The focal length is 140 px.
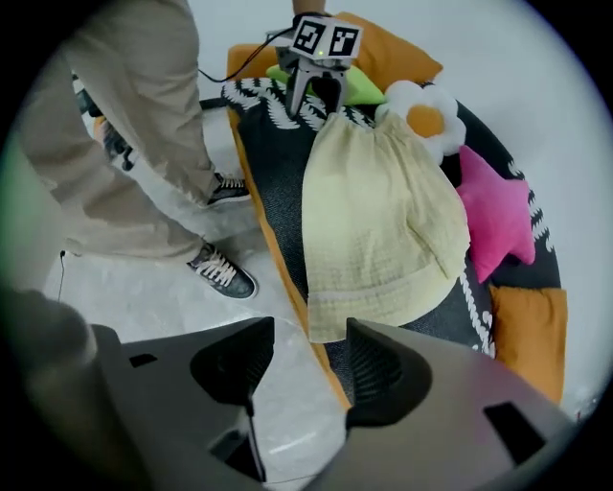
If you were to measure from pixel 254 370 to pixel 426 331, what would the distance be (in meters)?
0.21

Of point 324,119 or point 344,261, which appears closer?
point 344,261

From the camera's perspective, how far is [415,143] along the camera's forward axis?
0.30 metres

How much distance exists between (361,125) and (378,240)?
370mm

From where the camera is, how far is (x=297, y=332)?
480mm

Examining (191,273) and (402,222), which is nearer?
(402,222)

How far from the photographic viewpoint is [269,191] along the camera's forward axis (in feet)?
0.61

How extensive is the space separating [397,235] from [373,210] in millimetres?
51

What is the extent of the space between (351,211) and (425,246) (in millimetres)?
129

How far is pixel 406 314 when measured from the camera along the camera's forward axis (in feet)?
0.48

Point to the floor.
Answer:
[144,287]

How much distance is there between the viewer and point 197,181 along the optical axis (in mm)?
387

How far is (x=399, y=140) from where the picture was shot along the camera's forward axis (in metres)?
0.31

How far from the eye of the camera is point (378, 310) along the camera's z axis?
14.5 centimetres

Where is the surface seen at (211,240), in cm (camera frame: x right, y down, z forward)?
(-39.0, -2.0, 51.4)

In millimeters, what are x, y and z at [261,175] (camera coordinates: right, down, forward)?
(-71, -104, 197)

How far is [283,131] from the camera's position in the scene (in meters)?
0.23

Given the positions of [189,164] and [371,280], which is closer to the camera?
[371,280]
